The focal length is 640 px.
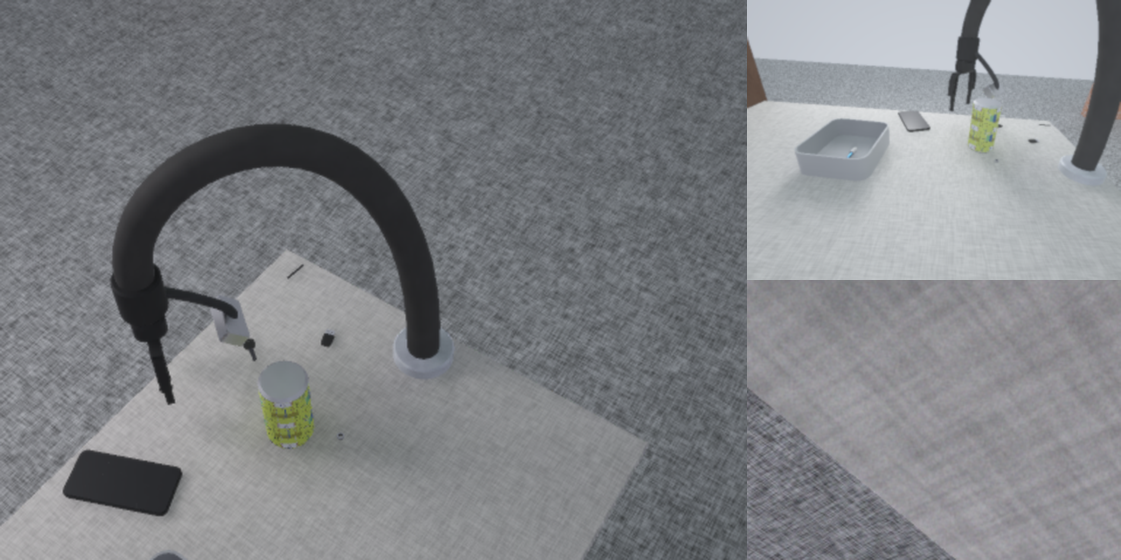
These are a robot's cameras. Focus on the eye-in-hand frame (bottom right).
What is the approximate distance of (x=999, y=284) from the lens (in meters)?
0.118

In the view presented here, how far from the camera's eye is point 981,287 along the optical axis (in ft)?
0.388

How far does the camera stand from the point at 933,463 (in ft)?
0.491

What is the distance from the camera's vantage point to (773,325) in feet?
0.415

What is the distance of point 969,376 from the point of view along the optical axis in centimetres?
13.2

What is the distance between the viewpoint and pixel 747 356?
0.433 ft

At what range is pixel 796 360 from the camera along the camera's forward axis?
13.2 centimetres

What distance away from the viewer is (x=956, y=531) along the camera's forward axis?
0.545 feet

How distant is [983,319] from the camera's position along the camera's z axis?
0.403 feet
